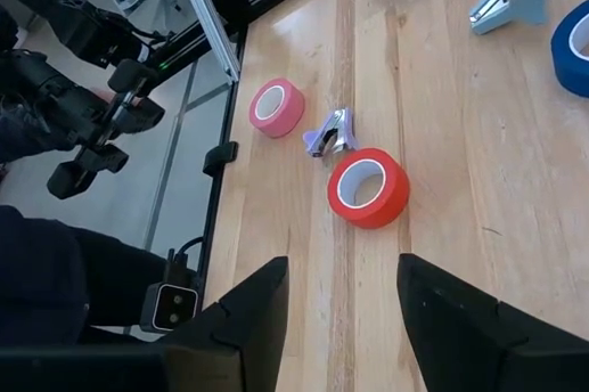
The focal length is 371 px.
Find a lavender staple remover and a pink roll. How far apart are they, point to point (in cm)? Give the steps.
Lavender staple remover: pixel (330, 135), depth ≈ 34.5 cm
Pink roll: pixel (277, 107), depth ≈ 39.9 cm
Offset across the image ≈ 6.7 cm
Depth offset = 39.9 − 34.5 = 5.4 cm
Total distance = √(offset across the image² + depth offset²) = √(6.7² + 5.4²) = 8.6 cm
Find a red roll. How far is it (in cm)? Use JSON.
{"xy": [368, 187], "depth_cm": 29.9}
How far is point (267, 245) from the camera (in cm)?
36.0
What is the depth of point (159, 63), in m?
0.666
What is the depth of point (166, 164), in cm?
234.7
